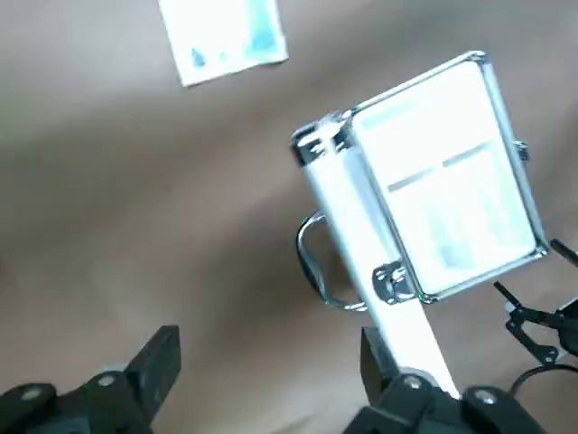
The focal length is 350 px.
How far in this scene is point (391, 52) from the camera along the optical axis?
473mm

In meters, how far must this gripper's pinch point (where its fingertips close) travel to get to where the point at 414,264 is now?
0.29

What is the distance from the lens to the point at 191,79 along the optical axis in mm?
472

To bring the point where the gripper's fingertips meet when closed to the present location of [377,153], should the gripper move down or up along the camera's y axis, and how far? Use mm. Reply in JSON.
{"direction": "up", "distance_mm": 125}

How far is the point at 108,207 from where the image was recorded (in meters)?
0.51

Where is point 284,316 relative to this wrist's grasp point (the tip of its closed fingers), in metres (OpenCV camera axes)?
(-0.001, 0.099, 0.397)

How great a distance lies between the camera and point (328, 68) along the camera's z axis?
47.6 cm

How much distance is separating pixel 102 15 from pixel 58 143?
0.18 meters

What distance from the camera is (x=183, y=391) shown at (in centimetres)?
57.8

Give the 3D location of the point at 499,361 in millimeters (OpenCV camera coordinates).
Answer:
(346, 230, 573)

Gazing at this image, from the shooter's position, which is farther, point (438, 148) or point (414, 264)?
point (414, 264)

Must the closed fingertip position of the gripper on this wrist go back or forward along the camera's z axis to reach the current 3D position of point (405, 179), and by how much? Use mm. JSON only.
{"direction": "forward", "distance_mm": 231}

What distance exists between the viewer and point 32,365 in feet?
1.85

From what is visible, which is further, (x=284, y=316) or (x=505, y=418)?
(x=284, y=316)

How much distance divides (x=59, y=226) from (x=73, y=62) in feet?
0.76

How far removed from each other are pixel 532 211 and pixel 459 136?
0.12 metres

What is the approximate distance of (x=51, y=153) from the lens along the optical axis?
49.5cm

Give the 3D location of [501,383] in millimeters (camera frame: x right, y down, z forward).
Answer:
(354, 271, 582)

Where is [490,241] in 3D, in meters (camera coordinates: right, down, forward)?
(0.234, 0.023, 0.407)

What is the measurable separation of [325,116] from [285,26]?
0.420ft

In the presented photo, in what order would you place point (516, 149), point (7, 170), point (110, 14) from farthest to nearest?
point (7, 170), point (110, 14), point (516, 149)

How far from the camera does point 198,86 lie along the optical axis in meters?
0.48

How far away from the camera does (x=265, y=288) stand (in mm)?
542

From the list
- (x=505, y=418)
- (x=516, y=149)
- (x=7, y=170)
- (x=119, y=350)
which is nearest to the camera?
(x=505, y=418)

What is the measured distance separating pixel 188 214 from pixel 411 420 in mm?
476

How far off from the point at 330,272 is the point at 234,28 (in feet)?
1.20

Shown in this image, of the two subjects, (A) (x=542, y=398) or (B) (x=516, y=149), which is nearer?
(B) (x=516, y=149)
